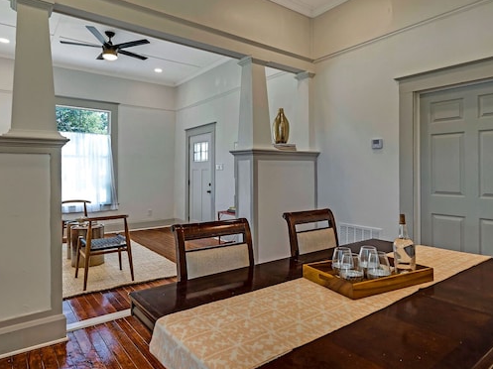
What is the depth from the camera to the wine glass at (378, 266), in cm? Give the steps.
Edge pixels: (377, 251), (377, 278)
Physical span parallel to the image plane ≈ 11.3 cm
Span in pixels = 278 − 251 = 27 px
Focal length ≈ 320 px
Depth = focal length × physical span ÷ span in pixels = 320 × 11.3 ÷ 27 = 133.9 cm
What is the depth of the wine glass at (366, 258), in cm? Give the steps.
Edge pixels: (365, 245), (365, 271)
Physical span parallel to the image plane ≈ 11.0 cm
Span in pixels = 271 − 245 = 26 px
Depth = focal length × physical span ÷ span in pixels = 320 × 11.0 ÷ 26 = 135.4 cm
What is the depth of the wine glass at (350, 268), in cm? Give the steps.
Edge pixels: (350, 252), (350, 280)
Physical span parallel to the image plane ≈ 11.9 cm
Span in pixels = 280 − 252 = 28 px
Depth = focal length × physical span ÷ span in pixels = 320 × 11.9 ÷ 28 = 136.0 cm
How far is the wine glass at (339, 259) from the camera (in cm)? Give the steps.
Edge pixels: (348, 247), (333, 270)
Physical span parallel to the image plane ≈ 11.9 cm
Span in pixels = √((348 − 333)² + (270 − 247)²) = 27 px
Depth = focal length × physical span ÷ span in pixels = 320 × 11.9 ÷ 27 = 141.0 cm
